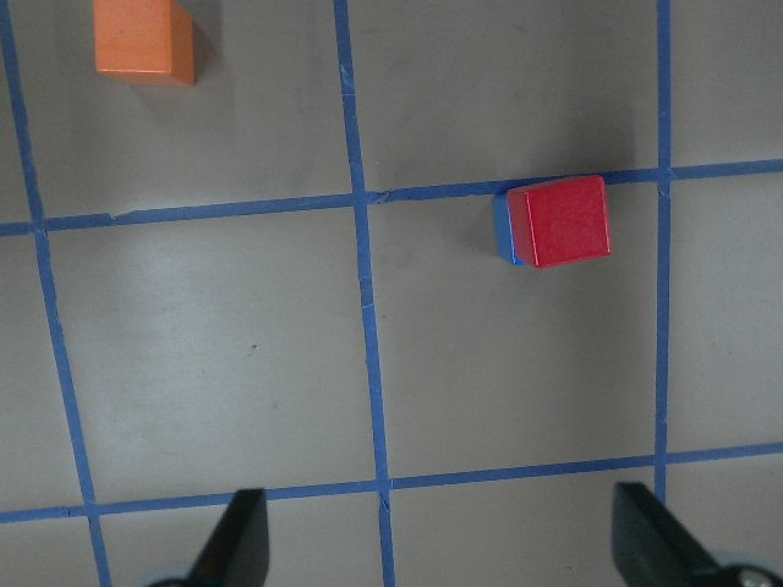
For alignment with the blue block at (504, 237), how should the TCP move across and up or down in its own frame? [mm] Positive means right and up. 68, 70
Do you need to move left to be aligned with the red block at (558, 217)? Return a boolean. false
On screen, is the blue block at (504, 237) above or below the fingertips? above
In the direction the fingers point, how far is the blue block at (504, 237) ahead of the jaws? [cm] 26.5
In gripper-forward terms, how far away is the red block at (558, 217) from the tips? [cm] 20.4
